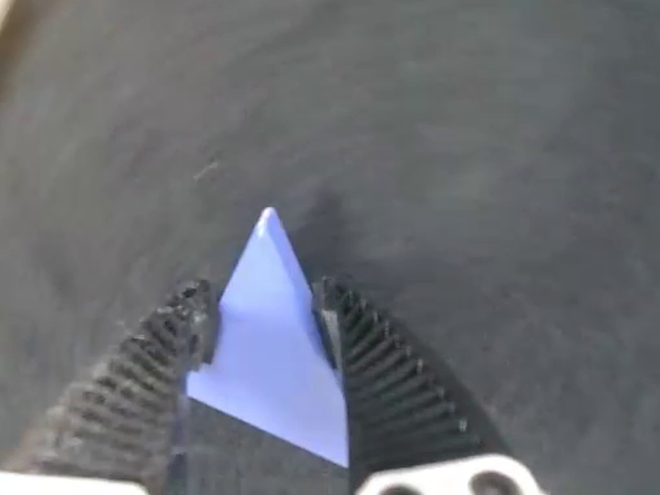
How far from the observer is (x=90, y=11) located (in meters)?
0.106

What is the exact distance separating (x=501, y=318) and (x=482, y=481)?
0.207 feet

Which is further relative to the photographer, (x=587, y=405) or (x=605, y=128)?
(x=587, y=405)

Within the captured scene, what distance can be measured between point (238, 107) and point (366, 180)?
0.099 feet

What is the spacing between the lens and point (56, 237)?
0.393 ft

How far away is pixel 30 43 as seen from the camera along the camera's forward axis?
0.106m

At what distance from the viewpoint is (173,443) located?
3.38 inches

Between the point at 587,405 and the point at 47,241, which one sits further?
the point at 587,405

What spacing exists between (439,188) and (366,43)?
0.034 meters

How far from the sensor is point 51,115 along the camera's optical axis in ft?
0.365

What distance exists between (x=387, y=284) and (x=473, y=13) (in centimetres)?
5.8

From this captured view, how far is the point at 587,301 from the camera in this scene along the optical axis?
0.459ft

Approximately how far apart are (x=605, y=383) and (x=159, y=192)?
4.51 inches

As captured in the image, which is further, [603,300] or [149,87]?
[603,300]

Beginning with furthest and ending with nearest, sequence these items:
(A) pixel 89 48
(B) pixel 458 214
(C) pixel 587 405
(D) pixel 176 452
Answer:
(C) pixel 587 405, (B) pixel 458 214, (A) pixel 89 48, (D) pixel 176 452

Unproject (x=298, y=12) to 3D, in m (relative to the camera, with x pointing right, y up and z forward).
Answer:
(-0.006, 0.045, 0.110)

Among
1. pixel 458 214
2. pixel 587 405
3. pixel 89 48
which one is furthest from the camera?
pixel 587 405

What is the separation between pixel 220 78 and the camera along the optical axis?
11.3cm

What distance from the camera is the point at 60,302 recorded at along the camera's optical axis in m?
0.125

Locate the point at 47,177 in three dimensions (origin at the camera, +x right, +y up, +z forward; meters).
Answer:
(-0.056, 0.014, 0.115)

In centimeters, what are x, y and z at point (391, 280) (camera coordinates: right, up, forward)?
(1.4, -0.7, 13.2)

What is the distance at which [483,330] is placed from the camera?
0.139 m

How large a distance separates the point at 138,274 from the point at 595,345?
0.107 m
